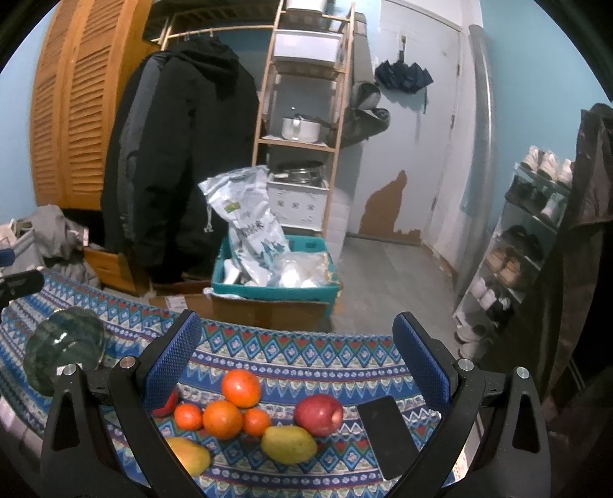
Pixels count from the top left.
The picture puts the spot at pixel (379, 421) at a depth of 294 mm.
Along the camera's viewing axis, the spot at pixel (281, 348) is 409 mm out.
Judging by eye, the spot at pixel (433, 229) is 1662 mm from the camera.
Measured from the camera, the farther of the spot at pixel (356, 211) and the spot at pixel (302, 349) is the spot at pixel (356, 211).
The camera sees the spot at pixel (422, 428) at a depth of 268 mm.
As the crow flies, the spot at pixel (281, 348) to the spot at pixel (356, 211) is 1437 mm.
